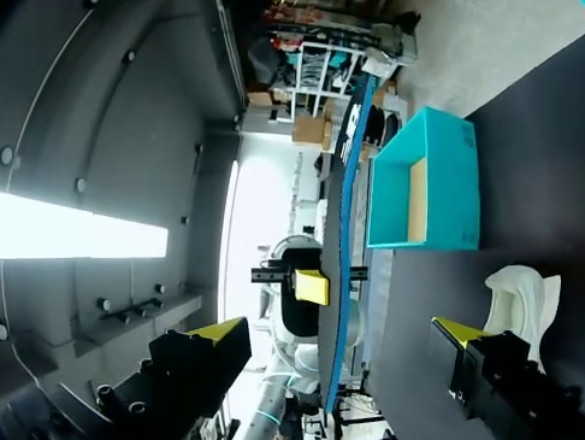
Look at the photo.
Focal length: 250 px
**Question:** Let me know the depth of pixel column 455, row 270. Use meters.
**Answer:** 0.487 meters.

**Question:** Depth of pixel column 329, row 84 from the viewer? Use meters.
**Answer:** 3.597 meters.

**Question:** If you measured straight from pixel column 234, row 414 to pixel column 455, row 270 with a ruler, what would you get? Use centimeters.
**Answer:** 610.4 centimeters.

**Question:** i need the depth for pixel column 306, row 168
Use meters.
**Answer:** 4.936 meters.

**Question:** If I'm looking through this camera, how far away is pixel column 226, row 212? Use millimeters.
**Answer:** 4978 millimeters.

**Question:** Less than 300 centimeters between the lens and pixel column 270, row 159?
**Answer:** No.

